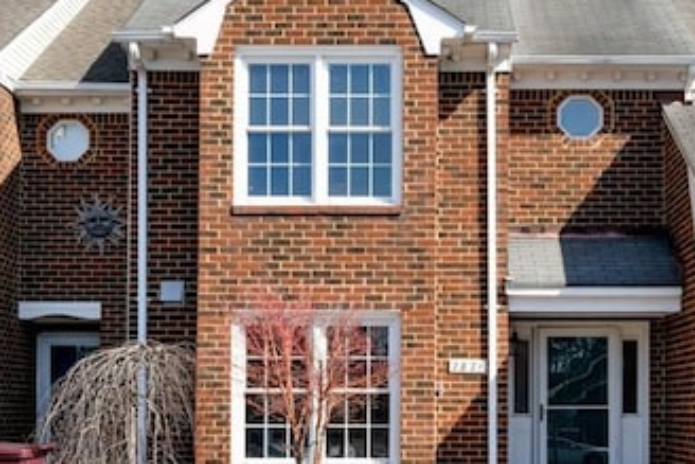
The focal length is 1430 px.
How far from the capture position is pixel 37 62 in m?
18.3

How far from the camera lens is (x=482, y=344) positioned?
51.6 feet

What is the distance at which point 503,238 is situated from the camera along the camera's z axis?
15.9 m

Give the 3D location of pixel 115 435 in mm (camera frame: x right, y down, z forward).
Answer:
(-2419, 2128, 15237)

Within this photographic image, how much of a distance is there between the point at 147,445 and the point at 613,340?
18.1ft

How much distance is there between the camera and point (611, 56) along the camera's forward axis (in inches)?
641

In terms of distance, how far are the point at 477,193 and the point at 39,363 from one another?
20.8ft

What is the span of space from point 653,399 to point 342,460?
390cm

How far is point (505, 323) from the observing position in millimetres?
15762

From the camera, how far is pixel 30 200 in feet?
58.6

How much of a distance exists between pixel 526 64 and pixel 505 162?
47.1 inches

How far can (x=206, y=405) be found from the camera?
15.2 meters

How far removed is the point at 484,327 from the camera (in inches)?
619

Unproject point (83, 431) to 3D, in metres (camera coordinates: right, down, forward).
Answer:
(-2.69, 2.03, 14.90)

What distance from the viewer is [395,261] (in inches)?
600

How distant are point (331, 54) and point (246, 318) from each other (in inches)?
117

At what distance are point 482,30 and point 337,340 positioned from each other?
3.69 m

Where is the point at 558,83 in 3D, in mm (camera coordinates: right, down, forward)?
(2477, -1744, 16682)
